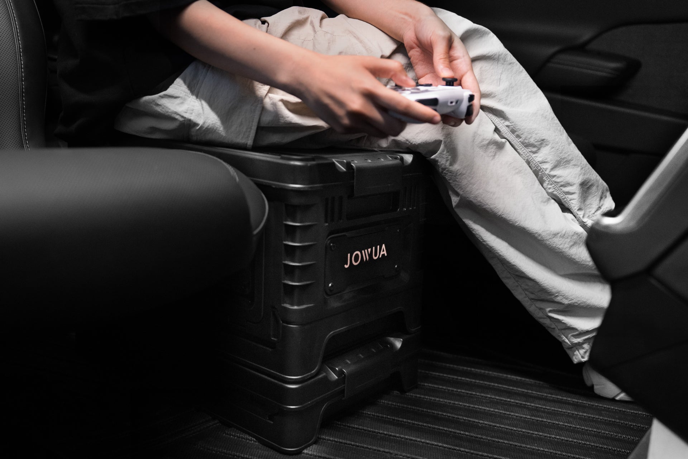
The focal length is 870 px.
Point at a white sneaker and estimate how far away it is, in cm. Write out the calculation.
Location: (602, 384)
Opposite edges: (583, 370), (631, 401)
Size in the image = √((631 - 583)² + (401 - 370)²) = 57 px
Actual size ≈ 8.1 cm
Depth = focal length × actual size / size in the image = 870 × 8.1 / 57 = 123.6 cm
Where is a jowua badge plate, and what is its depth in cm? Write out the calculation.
Location: (362, 256)
Opposite edges: (325, 274), (401, 238)
Size in the image = √((401 - 325)² + (274 - 238)²) = 84 px
Actual size ≈ 10.9 cm
Depth = focal length × actual size / size in the image = 870 × 10.9 / 84 = 112.9 cm
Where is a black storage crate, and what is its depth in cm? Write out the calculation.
Location: (320, 289)
Opposite edges: (278, 449), (361, 152)
Size in the image = √((361 - 278)² + (449 - 152)²) = 308 px
Actual size ≈ 38.8 cm
Depth = focal length × actual size / size in the image = 870 × 38.8 / 308 = 109.6 cm
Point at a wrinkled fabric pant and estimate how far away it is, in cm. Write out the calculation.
Location: (469, 161)
Opposite edges: (197, 62), (586, 227)
Size in the image = √((586 - 197)² + (227 - 62)²) = 423 px
Actual size ≈ 55.0 cm
Depth = focal length × actual size / size in the image = 870 × 55.0 / 423 = 113.1 cm
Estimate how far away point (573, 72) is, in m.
1.458
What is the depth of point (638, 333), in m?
0.717
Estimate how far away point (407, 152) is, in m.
1.137
